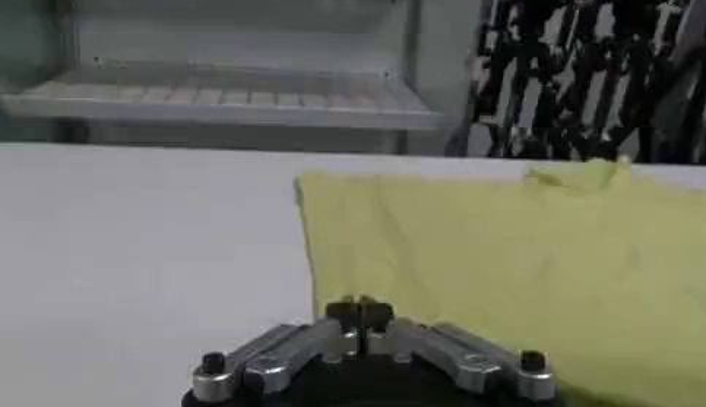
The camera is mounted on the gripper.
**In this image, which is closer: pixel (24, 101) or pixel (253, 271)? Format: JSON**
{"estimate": "pixel (253, 271)"}

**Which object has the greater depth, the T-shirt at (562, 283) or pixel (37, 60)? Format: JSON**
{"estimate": "pixel (37, 60)"}

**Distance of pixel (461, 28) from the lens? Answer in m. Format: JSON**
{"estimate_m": 0.973}

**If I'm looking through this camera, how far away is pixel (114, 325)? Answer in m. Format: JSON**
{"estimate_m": 0.286}

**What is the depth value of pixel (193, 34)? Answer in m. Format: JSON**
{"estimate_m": 1.256}

